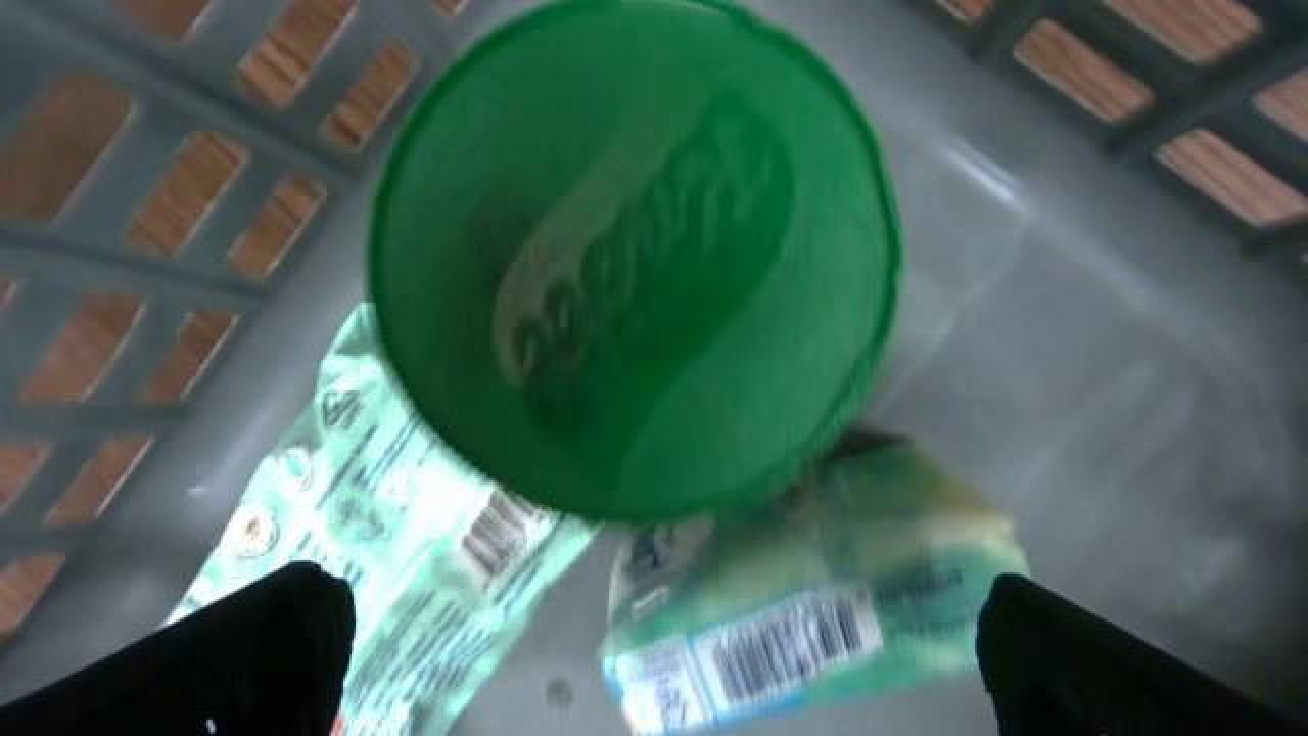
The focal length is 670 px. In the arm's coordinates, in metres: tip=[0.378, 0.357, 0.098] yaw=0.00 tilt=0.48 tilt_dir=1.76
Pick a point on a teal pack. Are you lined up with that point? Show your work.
Teal pack: at (802, 604)
Where the gripper would land: (666, 554)
Error right in the image ≈ 0.024 m
Error up in the image ≈ -0.007 m
Image right, in the arm's axes = (cos(yaw), sin(yaw)) = (cos(0.00), sin(0.00)) = (1.000, 0.000)
Image up, in the arm's axes = (-sin(yaw), cos(yaw)) = (0.000, 1.000)
Move = error right × image right + error up × image up = 0.024 × (1.000, 0.000) + (-0.007) × (0.000, 1.000) = (0.024, -0.007) m
New position = tip + move = (0.378, 0.357) + (0.024, -0.007) = (0.402, 0.350) m
Distance to move = √(0.024² + (-0.007)²) = 0.025 m
Lined up (within 0.02 m)? 0.025 ≥ 0.02, so no
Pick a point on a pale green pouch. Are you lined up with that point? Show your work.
Pale green pouch: at (364, 501)
Where the gripper would land: (666, 554)
Error right in the image ≈ -0.068 m
Error up in the image ≈ 0.004 m
Image right, in the arm's axes = (cos(yaw), sin(yaw)) = (cos(0.00), sin(0.00)) = (1.000, 0.000)
Image up, in the arm's axes = (-sin(yaw), cos(yaw)) = (0.000, 1.000)
Move = error right × image right + error up × image up = -0.068 × (1.000, 0.000) + 0.004 × (0.000, 1.000) = (-0.068, 0.004) m
New position = tip + move = (0.378, 0.357) + (-0.068, 0.004) = (0.310, 0.361) m
Distance to move = √((-0.068)² + 0.004²) = 0.068 m
Lined up (within 0.02 m)? 0.068 ≥ 0.02, so no
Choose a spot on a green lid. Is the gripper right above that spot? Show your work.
Green lid: at (634, 256)
Where the gripper would land: (666, 554)
Error right in the image ≈ -0.001 m
Error up in the image ≈ 0.047 m
Image right, in the arm's axes = (cos(yaw), sin(yaw)) = (cos(0.00), sin(0.00)) = (1.000, 0.000)
Image up, in the arm's axes = (-sin(yaw), cos(yaw)) = (0.000, 1.000)
Move = error right × image right + error up × image up = -0.001 × (1.000, 0.000) + 0.047 × (0.000, 1.000) = (-0.001, 0.047) m
New position = tip + move = (0.378, 0.357) + (-0.001, 0.047) = (0.377, 0.404) m
Distance to move = √((-0.001)² + 0.047²) = 0.047 m
Lined up (within 0.02 m)? 0.047 ≥ 0.02, so no
